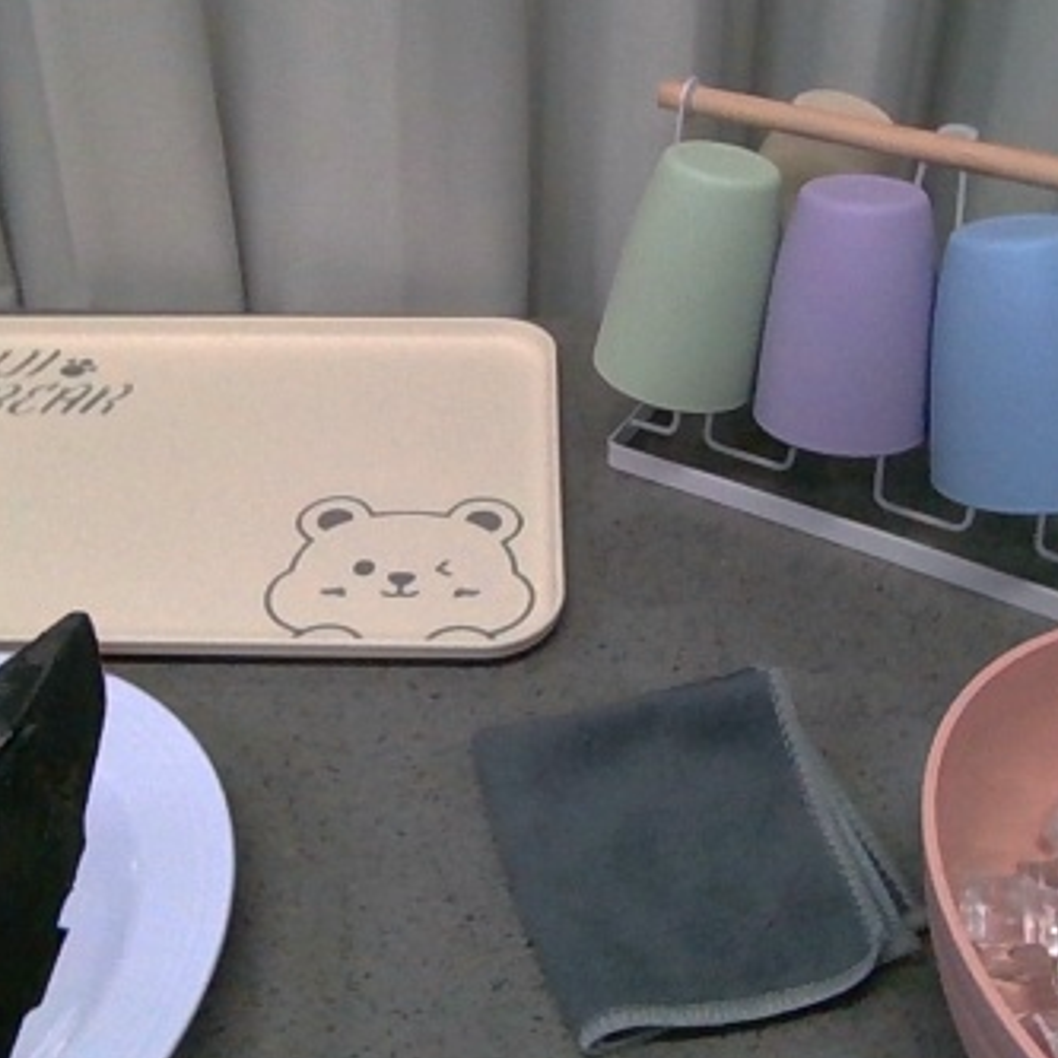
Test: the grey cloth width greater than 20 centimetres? no
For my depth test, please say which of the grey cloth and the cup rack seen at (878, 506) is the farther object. the cup rack
